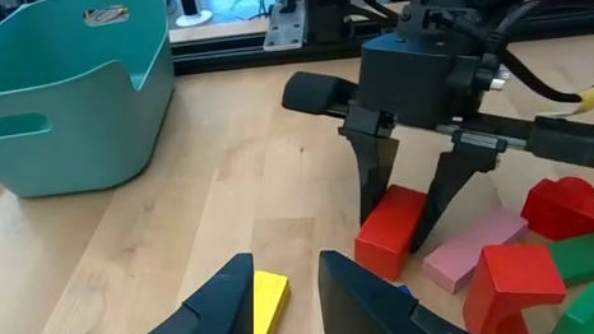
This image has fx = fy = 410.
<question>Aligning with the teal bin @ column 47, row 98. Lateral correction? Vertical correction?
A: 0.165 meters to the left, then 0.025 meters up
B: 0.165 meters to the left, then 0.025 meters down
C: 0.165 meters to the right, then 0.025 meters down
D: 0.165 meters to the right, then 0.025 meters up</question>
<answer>A</answer>
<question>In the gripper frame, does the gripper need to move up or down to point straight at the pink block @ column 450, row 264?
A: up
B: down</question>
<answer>B</answer>
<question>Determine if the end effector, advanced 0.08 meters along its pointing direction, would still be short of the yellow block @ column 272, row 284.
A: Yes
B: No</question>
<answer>A</answer>
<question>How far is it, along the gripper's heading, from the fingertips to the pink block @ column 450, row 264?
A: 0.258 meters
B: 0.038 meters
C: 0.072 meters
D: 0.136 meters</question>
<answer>D</answer>
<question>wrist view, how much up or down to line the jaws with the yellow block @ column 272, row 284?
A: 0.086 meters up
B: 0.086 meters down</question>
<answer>B</answer>
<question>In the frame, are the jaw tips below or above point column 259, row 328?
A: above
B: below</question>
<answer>A</answer>
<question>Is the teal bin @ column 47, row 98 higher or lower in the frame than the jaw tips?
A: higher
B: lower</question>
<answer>A</answer>
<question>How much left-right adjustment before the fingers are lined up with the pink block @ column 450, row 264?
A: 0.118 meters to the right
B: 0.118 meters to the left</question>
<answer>A</answer>
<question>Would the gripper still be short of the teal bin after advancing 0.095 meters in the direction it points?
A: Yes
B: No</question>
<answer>A</answer>
